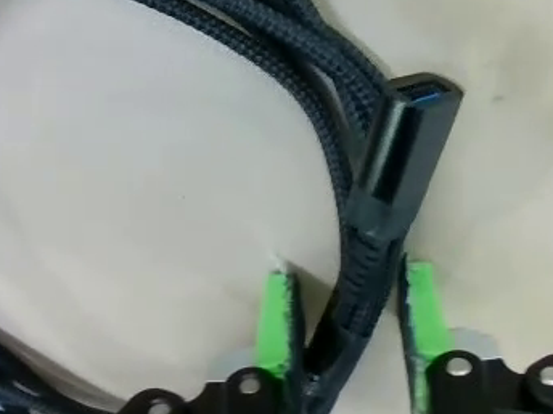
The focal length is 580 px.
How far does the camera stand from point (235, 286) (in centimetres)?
16.0

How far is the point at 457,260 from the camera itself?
15.1cm

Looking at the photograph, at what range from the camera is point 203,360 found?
0.571 ft

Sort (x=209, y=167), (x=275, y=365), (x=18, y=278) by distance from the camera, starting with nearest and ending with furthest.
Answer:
(x=275, y=365), (x=209, y=167), (x=18, y=278)

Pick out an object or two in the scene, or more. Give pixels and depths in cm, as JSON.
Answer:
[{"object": "black plug", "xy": [407, 140], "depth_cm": 10.2}]

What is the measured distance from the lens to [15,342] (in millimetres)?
180

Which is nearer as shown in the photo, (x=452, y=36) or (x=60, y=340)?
(x=452, y=36)

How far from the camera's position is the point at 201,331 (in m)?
0.169

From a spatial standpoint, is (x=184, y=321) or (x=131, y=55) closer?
(x=131, y=55)

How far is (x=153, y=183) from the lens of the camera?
14.8cm

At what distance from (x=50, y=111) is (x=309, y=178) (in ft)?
0.224

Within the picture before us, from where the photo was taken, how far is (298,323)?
148mm

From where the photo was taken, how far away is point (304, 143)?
139 mm

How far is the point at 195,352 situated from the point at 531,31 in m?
0.129

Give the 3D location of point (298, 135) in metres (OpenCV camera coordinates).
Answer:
(0.005, -0.017, 0.139)

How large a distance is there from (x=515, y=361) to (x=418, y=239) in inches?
2.24

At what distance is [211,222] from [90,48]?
5.4 cm

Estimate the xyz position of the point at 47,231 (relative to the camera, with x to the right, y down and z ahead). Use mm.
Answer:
(-65, 8, 157)
